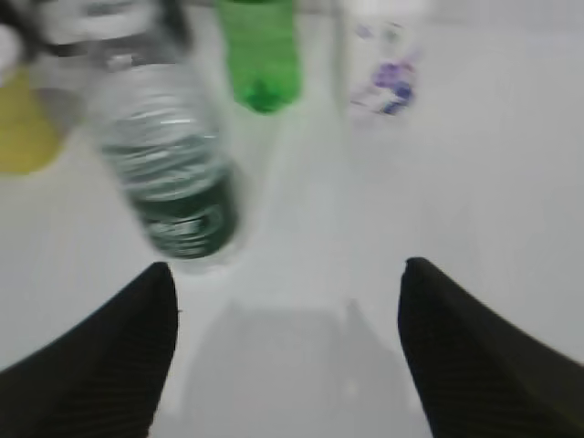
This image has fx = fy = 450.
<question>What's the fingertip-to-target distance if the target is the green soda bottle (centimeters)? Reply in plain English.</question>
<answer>Straight-line range from the fingertips to the green soda bottle: 22 centimetres.</answer>
